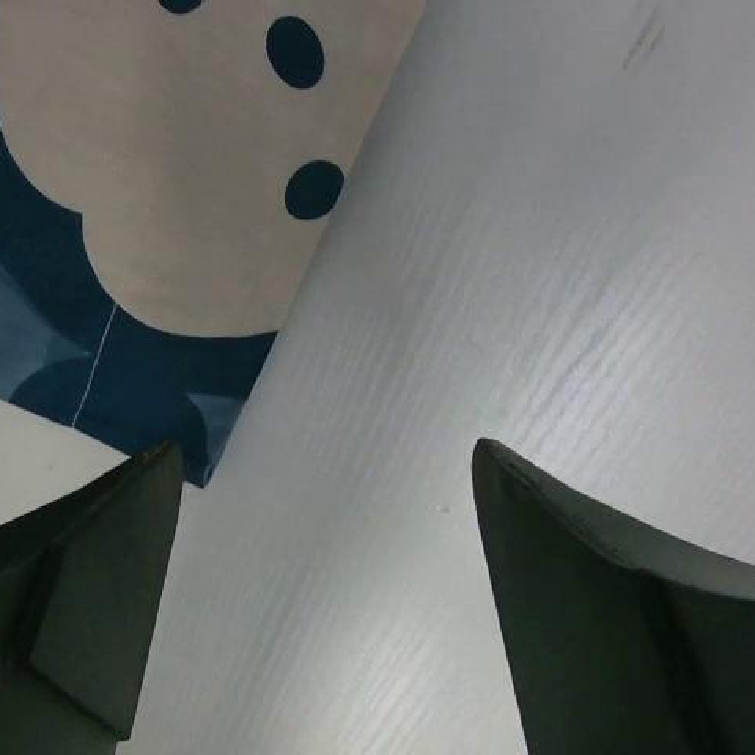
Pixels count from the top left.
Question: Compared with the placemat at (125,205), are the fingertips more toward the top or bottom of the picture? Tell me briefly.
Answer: The fingertips are nearer the bottom of the picture than the placemat at (125,205).

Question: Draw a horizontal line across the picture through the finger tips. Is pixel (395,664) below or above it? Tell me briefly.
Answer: In the picture, pixel (395,664) is below the finger tips.

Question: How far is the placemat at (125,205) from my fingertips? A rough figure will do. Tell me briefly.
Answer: Measured from the fingertips, the placemat at (125,205) is 4 inches away.

